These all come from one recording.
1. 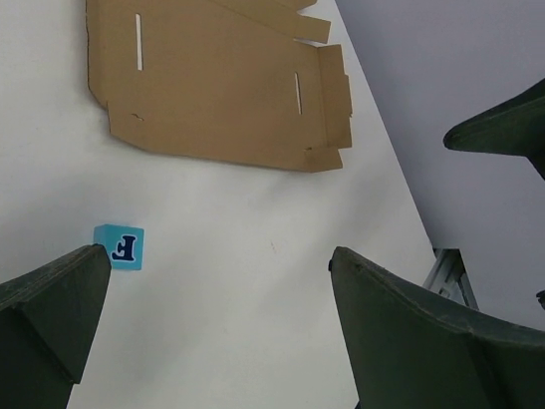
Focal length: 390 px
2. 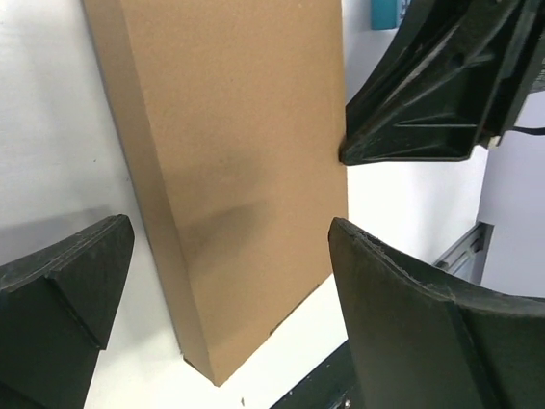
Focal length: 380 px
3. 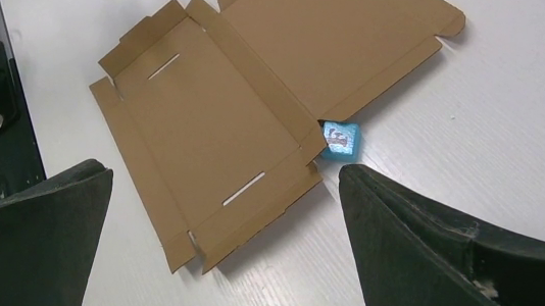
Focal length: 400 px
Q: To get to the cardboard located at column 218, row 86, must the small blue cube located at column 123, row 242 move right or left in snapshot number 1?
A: right
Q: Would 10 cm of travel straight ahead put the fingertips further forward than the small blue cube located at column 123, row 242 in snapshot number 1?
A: yes
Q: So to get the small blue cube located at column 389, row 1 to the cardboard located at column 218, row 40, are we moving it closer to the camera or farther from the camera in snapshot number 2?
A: closer
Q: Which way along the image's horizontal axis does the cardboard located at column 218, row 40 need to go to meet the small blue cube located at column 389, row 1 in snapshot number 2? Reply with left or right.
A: right
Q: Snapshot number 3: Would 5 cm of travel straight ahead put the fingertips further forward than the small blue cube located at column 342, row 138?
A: no
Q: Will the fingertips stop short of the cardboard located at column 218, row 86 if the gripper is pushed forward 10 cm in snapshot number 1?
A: yes
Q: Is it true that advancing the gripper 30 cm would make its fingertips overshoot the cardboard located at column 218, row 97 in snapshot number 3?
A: yes
